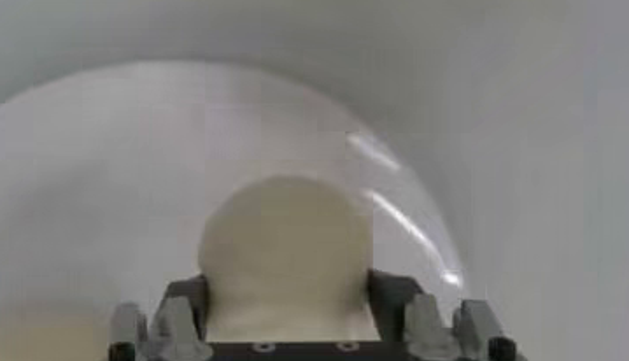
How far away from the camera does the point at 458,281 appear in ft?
1.06

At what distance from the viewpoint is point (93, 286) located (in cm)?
26.7

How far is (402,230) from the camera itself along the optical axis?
1.026ft

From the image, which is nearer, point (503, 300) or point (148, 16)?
point (148, 16)

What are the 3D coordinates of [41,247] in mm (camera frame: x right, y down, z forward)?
(-126, 31, 256)

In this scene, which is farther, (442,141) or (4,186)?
(442,141)

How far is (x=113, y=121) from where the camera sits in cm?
25.8

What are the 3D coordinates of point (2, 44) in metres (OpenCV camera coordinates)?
(-0.143, -0.062, 0.251)

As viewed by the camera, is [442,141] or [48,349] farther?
[442,141]

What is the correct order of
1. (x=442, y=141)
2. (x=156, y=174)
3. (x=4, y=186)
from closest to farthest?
1. (x=4, y=186)
2. (x=156, y=174)
3. (x=442, y=141)

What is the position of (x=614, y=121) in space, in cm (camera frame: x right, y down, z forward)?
(18.5, -3.7, 37.3)

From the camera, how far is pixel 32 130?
24.4 centimetres

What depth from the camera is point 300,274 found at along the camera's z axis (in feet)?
0.74

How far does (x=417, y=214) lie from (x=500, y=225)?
6.4cm

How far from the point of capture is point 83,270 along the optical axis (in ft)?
0.87

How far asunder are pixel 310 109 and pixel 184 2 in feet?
0.27

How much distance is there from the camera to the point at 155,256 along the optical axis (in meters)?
0.28

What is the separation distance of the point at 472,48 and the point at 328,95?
0.304ft

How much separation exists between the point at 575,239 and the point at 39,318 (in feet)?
1.01

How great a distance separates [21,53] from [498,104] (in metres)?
0.26

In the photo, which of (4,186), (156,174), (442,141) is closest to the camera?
(4,186)

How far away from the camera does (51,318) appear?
0.26 m

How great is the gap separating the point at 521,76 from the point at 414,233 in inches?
4.63
